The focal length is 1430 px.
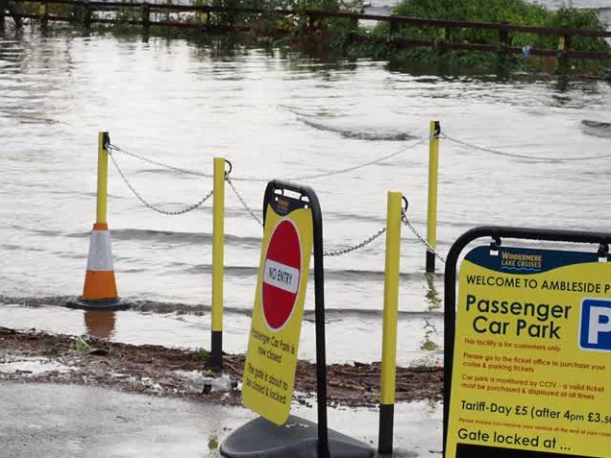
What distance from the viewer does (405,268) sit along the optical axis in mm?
12641

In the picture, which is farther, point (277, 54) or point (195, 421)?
point (277, 54)

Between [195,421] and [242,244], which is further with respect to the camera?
[242,244]

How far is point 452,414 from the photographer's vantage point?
5613 millimetres

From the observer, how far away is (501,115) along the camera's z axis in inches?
989

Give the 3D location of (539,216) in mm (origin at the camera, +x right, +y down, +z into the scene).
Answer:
(2486, -132, 15295)

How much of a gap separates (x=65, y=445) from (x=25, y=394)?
39.8 inches

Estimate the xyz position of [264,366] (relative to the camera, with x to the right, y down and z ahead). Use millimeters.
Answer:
(-200, 671, 6960)

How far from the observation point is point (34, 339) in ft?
30.9

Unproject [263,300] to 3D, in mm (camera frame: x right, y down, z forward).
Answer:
(-207, 351, 7041)

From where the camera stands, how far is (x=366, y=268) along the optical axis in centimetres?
1266

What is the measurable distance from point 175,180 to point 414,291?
6134 millimetres

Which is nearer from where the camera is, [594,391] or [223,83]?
[594,391]

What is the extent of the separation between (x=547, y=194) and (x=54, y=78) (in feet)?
52.7

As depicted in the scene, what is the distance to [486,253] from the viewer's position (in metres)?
5.50

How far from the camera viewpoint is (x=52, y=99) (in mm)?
26144

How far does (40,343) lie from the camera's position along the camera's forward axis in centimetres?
932

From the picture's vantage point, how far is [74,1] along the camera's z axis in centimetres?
4832

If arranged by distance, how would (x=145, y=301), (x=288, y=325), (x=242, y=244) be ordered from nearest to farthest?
1. (x=288, y=325)
2. (x=145, y=301)
3. (x=242, y=244)

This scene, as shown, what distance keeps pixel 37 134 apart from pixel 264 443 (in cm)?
1515

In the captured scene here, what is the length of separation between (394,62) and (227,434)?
2997 centimetres

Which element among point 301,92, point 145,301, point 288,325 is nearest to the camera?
point 288,325

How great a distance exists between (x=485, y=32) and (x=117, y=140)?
18.5 metres
